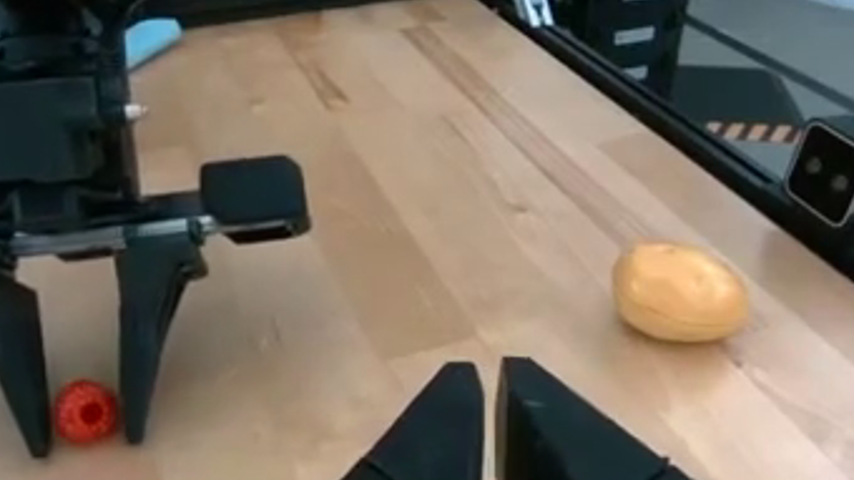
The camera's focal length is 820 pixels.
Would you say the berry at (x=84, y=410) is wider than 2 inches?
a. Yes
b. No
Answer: b
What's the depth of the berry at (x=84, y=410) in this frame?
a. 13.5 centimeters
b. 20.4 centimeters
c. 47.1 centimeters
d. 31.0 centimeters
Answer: d
